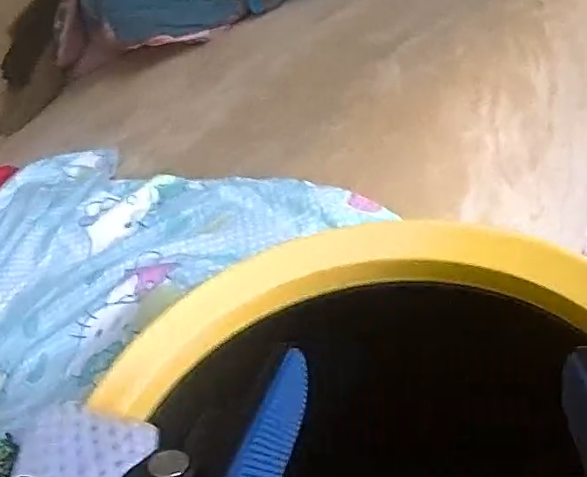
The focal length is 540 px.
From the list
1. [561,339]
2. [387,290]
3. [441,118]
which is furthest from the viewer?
[441,118]

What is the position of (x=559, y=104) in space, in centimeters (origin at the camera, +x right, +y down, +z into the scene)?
(27.4, -14.3, 50.8)

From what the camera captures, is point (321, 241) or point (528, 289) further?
point (321, 241)

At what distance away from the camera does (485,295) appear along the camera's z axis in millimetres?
218

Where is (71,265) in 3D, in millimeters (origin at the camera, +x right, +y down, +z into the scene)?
(-200, 24, 456)

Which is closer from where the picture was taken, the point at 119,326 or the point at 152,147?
the point at 119,326

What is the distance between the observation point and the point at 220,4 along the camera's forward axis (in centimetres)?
107.4

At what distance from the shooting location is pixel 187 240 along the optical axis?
387mm

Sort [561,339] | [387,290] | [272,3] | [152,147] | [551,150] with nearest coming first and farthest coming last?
[561,339]
[387,290]
[551,150]
[152,147]
[272,3]

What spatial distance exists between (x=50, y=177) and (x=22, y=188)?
52mm

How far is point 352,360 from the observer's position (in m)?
0.25

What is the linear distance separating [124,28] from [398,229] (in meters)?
0.97

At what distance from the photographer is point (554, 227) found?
0.50 m

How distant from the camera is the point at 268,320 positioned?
0.829ft

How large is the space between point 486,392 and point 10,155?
4.488 ft

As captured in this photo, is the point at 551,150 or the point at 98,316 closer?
the point at 98,316

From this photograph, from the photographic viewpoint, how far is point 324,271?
24.3cm

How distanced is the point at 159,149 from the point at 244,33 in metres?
0.42

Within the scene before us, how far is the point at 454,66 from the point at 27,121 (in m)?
1.49

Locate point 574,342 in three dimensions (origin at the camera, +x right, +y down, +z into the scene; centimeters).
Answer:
(10.9, 4.2, 19.1)

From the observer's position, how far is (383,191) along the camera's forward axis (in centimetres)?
40.1

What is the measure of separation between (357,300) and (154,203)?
0.924 ft

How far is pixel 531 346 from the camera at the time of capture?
0.21m
